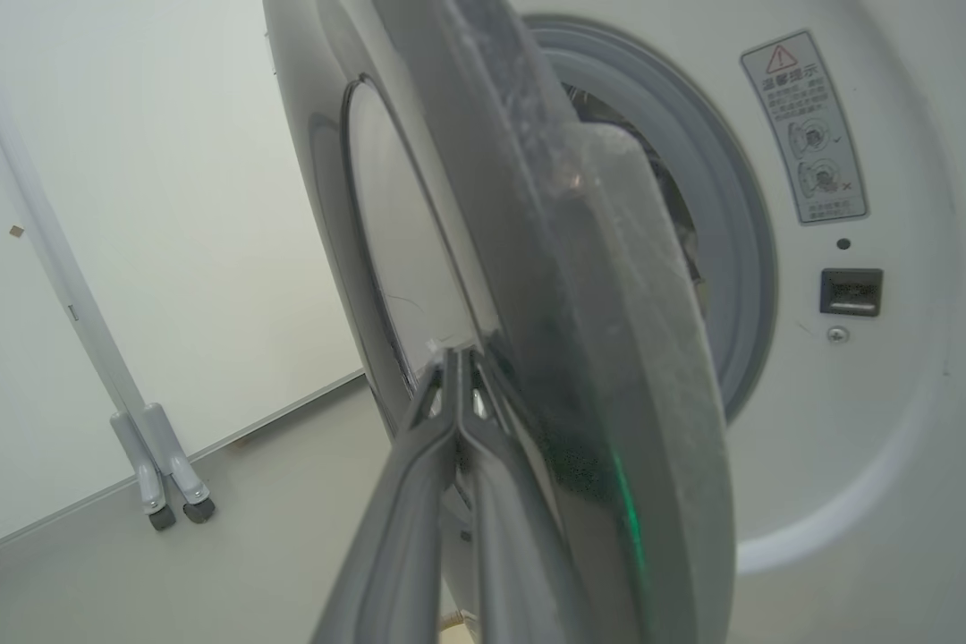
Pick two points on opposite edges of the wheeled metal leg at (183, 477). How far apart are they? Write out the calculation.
Real size ≈ 28.2 cm
Endpoints: (146, 405), (206, 521)
Size in pixels = √((206 - 146)² + (521 - 405)²) = 131 px
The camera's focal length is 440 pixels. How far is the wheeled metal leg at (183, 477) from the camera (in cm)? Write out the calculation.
Depth = focal length × real size / size in pixels = 440 × 28.2 / 131 = 94.7 cm
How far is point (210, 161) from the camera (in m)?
0.958
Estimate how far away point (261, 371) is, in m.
1.103
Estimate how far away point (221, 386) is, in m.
1.050
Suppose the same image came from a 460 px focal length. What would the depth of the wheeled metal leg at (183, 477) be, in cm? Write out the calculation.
Depth = focal length × real size / size in pixels = 460 × 28.2 / 131 = 99.0 cm
